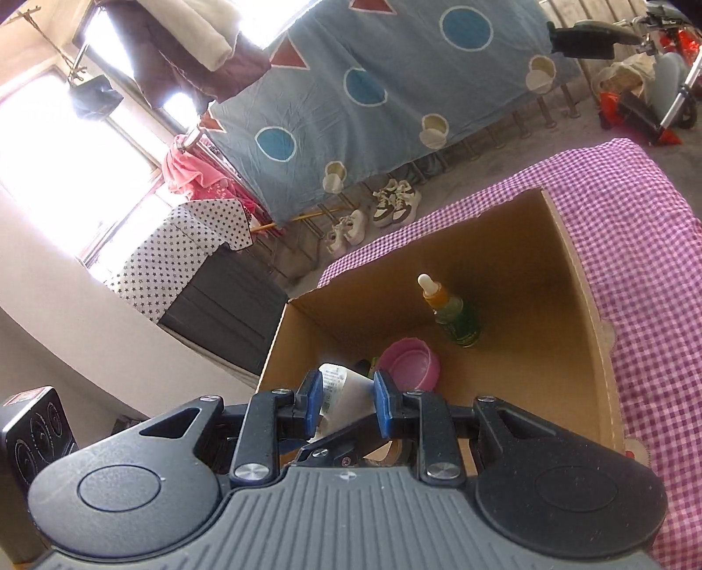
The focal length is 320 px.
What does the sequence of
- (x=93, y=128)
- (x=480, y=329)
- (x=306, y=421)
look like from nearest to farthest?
(x=306, y=421), (x=480, y=329), (x=93, y=128)

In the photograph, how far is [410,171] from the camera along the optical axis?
1.473 m

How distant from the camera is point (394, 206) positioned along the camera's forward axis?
146.3 centimetres

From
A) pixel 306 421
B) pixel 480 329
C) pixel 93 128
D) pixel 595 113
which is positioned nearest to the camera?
pixel 306 421

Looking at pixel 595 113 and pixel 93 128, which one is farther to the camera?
pixel 93 128

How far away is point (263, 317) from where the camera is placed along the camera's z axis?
4.347 feet

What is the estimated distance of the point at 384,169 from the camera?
4.781 ft

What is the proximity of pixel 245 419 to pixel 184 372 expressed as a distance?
3.296 ft

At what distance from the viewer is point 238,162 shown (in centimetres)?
156.7

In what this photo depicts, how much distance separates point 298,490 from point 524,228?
0.817ft

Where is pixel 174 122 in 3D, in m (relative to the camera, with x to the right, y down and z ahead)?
(-1.111, -1.127, 1.662)

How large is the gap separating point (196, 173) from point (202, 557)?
6.174 ft

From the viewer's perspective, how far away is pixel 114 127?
1.489m

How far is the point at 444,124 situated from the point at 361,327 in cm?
121.1

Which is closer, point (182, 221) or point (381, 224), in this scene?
point (182, 221)

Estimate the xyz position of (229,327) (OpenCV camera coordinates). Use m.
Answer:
(-0.455, 0.106, 1.193)

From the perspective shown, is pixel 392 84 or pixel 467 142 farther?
pixel 467 142

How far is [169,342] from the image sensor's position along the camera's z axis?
0.918 metres

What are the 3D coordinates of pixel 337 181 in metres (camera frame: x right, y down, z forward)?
(-0.055, -0.584, 1.561)

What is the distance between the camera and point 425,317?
1.122ft

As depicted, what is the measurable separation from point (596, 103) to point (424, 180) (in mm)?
954

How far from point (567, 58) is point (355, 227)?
4.229ft

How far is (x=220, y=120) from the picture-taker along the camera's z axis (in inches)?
54.50
